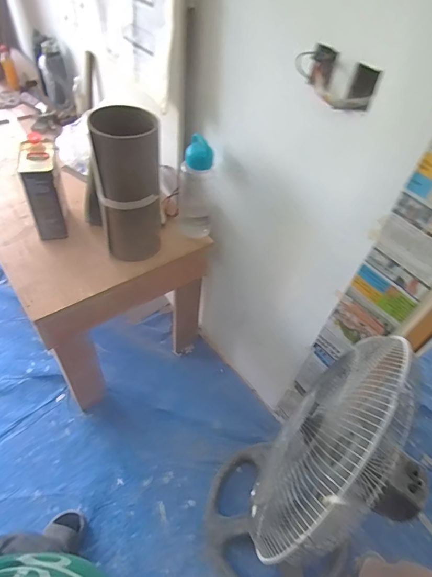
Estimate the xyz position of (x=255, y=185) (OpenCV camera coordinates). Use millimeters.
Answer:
(123, -320, 1133)

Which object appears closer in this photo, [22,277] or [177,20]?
[177,20]

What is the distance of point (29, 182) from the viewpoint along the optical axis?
1.00m

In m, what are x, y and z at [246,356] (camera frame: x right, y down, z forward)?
(0.131, 0.293, 1.562)

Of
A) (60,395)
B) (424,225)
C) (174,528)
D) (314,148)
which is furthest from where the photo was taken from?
(60,395)

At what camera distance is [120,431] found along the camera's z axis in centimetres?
139.4

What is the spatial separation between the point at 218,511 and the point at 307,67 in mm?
1309

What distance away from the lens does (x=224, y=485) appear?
4.256 feet

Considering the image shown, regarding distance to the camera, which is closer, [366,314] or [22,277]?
[366,314]

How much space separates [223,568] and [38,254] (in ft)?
3.71

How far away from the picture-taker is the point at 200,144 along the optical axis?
104.8 centimetres

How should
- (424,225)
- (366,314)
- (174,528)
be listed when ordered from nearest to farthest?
(424,225) → (366,314) → (174,528)

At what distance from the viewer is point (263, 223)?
4.020ft

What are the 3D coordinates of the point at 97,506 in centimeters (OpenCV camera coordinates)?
(-39.7, 72.6, 121.3)

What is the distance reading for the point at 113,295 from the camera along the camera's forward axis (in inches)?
42.40

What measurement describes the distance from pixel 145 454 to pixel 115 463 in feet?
0.35

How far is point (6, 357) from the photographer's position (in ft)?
5.04

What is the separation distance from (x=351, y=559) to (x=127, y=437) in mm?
850

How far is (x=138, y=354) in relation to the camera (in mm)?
1569

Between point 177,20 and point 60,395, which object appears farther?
point 60,395

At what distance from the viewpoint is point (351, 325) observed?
0.93m

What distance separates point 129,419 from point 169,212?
0.81m

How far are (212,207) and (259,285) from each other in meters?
0.36
